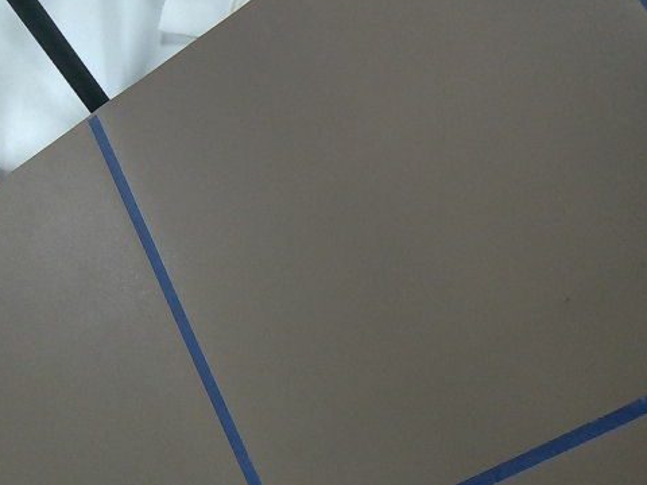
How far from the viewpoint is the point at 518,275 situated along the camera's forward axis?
41.9 centimetres

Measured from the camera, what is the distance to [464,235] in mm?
433

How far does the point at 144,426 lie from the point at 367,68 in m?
0.326

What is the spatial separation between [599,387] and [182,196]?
0.336 metres

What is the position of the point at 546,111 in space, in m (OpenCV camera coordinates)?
(0.151, -0.089, 0.425)

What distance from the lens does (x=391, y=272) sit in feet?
1.465

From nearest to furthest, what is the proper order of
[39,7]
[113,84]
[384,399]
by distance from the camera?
[384,399]
[39,7]
[113,84]

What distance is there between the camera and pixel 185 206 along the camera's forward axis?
0.505 meters

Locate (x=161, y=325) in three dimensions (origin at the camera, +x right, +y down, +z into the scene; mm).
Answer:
(-129, 66, 501)

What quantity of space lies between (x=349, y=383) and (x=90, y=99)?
0.378 meters

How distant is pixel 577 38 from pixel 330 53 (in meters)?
0.174

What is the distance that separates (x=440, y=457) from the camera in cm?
42.1

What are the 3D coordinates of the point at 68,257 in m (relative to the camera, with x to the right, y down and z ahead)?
(-0.216, 0.013, 0.535)

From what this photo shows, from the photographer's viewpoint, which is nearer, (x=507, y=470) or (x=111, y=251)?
(x=507, y=470)

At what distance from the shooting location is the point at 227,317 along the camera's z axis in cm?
48.3

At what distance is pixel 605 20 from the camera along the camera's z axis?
42.0 cm

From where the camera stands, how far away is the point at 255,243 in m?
0.482

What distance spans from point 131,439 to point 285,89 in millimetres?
302

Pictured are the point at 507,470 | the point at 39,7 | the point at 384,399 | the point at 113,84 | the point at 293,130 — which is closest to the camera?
the point at 507,470

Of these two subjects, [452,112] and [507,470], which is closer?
[507,470]

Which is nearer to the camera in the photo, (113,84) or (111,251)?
(111,251)

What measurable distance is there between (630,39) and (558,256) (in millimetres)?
150

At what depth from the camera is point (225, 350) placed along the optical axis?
1.576 feet
